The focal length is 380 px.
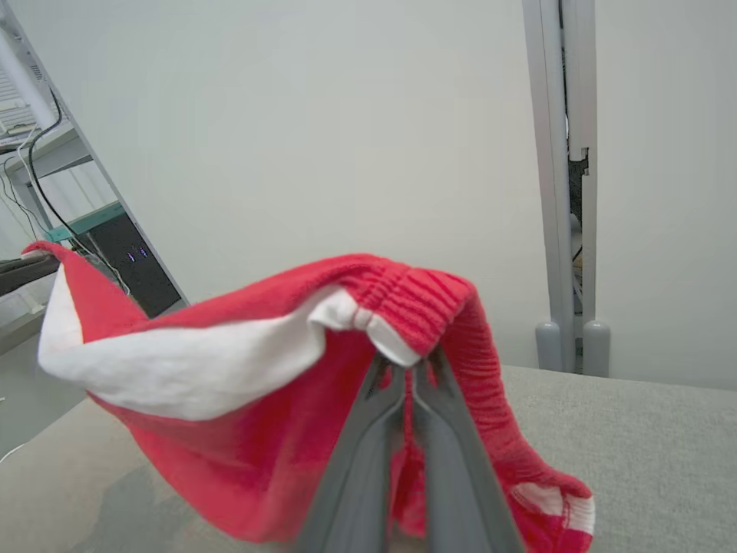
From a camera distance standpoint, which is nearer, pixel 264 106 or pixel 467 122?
pixel 467 122

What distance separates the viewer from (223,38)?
62.8 cm

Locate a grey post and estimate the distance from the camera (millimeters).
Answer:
[559, 183], 487 millimeters

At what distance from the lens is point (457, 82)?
0.493 m

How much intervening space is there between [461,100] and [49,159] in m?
1.218

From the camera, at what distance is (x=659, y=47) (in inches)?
14.69

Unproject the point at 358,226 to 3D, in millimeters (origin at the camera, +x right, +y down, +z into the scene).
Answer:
(-17, -86, 675)

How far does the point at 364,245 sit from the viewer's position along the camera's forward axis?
2.251ft

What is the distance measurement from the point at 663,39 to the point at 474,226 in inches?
11.68

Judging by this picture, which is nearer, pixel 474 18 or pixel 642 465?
pixel 642 465

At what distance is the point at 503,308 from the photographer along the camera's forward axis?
23.71 inches

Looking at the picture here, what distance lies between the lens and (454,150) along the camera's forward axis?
0.532 metres

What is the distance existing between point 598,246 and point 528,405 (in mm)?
299

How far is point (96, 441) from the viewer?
19.33 inches

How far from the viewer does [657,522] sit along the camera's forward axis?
0.620 ft

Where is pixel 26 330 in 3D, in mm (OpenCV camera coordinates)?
(-1690, 270, 1957)

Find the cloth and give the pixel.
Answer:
[235,400]

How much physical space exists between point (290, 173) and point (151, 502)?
20.66 inches

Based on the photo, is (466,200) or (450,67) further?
(466,200)
